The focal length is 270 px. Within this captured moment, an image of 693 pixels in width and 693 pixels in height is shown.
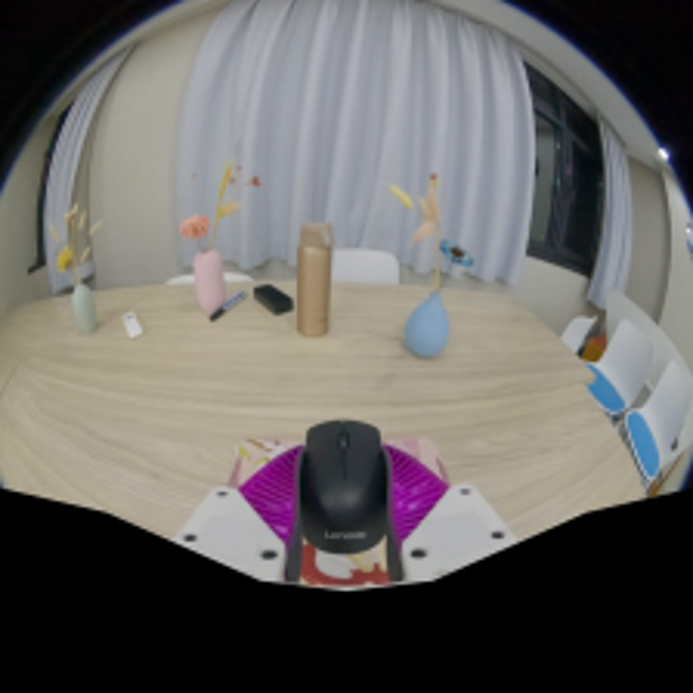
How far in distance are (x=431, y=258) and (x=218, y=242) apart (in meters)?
0.948

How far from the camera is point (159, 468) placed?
24.8cm

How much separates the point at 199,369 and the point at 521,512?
536 mm

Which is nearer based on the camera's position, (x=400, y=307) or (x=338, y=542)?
(x=338, y=542)

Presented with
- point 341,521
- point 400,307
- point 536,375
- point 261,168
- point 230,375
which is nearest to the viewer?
point 341,521

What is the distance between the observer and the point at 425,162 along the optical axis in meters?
0.922

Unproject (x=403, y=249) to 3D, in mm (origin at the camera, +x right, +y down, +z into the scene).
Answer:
(263, -447, 1183)

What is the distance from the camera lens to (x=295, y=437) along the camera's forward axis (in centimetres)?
33.0

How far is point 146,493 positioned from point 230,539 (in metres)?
0.274

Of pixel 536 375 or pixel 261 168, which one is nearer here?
pixel 536 375

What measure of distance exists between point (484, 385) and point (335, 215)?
87.1 centimetres

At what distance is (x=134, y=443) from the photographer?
0.265 meters

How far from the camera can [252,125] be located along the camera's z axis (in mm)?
686

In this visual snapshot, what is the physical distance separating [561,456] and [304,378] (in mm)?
457

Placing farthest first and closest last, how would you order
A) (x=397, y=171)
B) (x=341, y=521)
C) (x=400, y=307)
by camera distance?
(x=397, y=171) > (x=400, y=307) > (x=341, y=521)

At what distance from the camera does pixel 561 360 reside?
56.0 cm

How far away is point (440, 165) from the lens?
2.912 ft

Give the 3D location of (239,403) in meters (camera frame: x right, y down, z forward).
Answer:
(-0.156, 0.084, 0.367)

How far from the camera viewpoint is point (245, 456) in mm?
293

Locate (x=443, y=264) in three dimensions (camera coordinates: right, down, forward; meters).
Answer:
(0.463, -0.387, 1.197)

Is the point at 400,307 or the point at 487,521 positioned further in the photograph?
the point at 400,307

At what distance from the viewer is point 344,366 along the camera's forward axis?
1.528ft

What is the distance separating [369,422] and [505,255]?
1319 millimetres
